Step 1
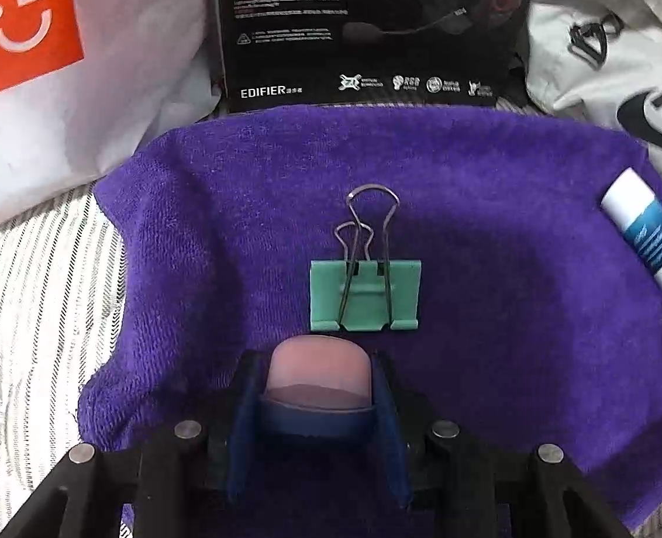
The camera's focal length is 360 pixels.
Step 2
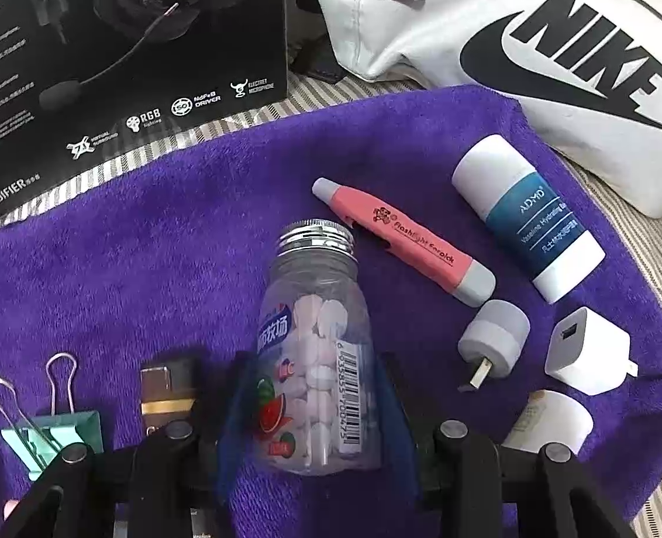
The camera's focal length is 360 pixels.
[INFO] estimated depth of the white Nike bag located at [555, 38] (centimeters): 12.6
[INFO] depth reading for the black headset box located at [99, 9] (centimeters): 10.2
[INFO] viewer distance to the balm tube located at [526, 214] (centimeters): 13.2
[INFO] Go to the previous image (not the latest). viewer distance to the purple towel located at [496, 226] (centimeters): 17.1
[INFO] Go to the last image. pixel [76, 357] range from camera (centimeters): 11.8
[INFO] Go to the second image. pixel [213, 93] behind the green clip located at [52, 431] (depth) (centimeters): 8.9
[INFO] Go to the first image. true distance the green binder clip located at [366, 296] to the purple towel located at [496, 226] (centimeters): 9.0
